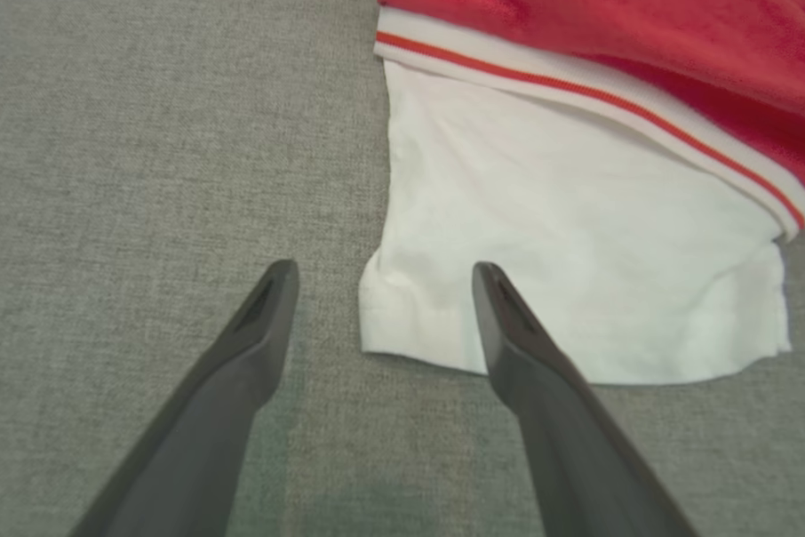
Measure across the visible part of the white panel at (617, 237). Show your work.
True size: about 12.3 cm
Opposite edges: (387, 211), (781, 256)
Size in the image = sqrt((781 - 387)^2 + (256 - 211)^2) = 397 px
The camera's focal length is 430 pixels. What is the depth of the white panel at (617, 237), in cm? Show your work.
Distance from the camera = focal length * true size / size in the image = 430 * 12.3 / 397 = 13.3 cm
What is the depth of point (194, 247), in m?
0.12
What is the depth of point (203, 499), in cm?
6.3
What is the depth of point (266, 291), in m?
0.09
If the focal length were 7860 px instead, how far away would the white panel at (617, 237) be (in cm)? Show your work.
Distance from the camera = focal length * true size / size in the image = 7860 * 12.3 / 397 = 243.5 cm
